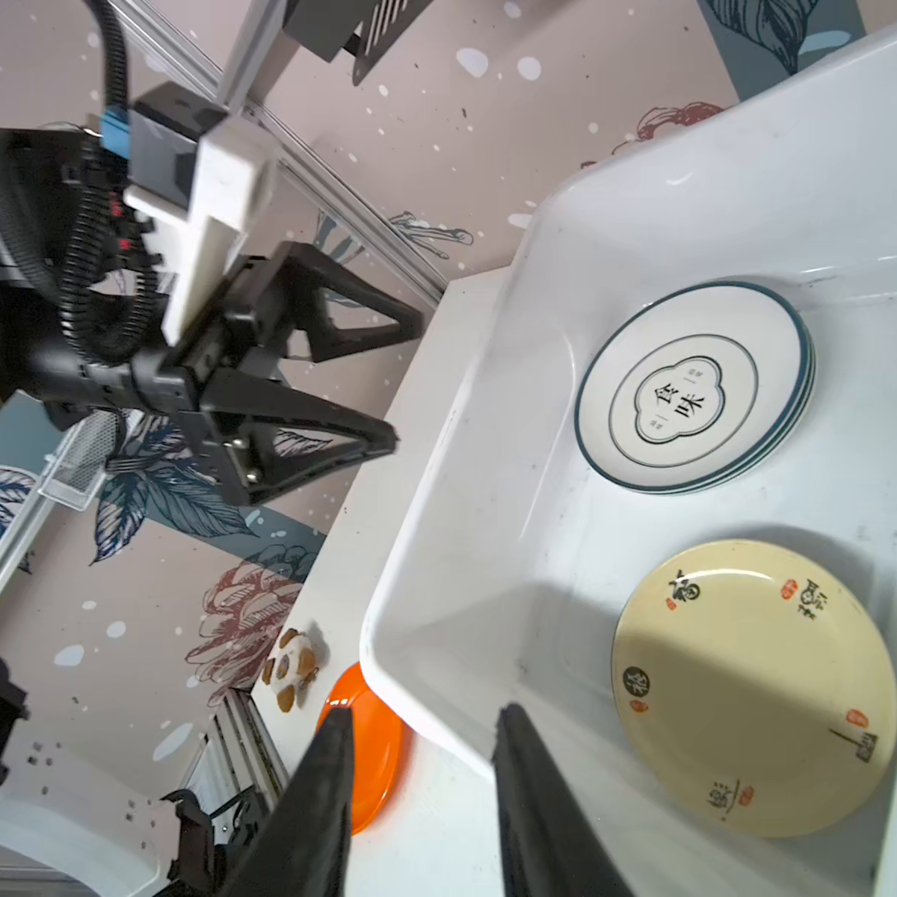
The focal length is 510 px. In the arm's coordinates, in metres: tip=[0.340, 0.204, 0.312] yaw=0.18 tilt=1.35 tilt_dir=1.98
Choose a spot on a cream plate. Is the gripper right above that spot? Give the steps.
Cream plate: at (752, 674)
Spot straight below the gripper: (855, 875)
Gap right in the picture ≈ -0.003 m
Gap up in the picture ≈ 0.087 m
Picture right, in the arm's axes = (cos(yaw), sin(yaw)) = (cos(0.18), sin(0.18)) = (0.984, 0.179)
Picture up, in the arm's axes = (-sin(yaw), cos(yaw)) = (-0.179, 0.984)
Move = gap right · picture right + gap up · picture up = -0.003 · (0.984, 0.179) + 0.087 · (-0.179, 0.984) = (-0.019, 0.085) m
New position = tip + move = (0.340, 0.204) + (-0.019, 0.085) = (0.321, 0.289) m
Distance to move = √((-0.019)² + 0.085²) = 0.087 m
Lined up (within 0.02 m)? 0.087 ≥ 0.02, so no
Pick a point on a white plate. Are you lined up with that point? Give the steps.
White plate: at (692, 390)
Spot straight below the gripper: (855, 875)
Gap right in the picture ≈ 0.043 m (measured in the arm's xy plane; from this camera angle, the point appears left of the landing spot)
Gap up in the picture ≈ 0.282 m
Picture right, in the arm's axes = (cos(yaw), sin(yaw)) = (cos(0.18), sin(0.18)) = (0.984, 0.179)
Picture up, in the arm's axes = (-sin(yaw), cos(yaw)) = (-0.179, 0.984)
Move = gap right · picture right + gap up · picture up = 0.043 · (0.984, 0.179) + 0.282 · (-0.179, 0.984) = (-0.008, 0.285) m
New position = tip + move = (0.340, 0.204) + (-0.008, 0.285) = (0.332, 0.489) m
Distance to move = √((-0.008)² + 0.285²) = 0.285 m
Lined up (within 0.02 m)? 0.285 ≥ 0.02, so no
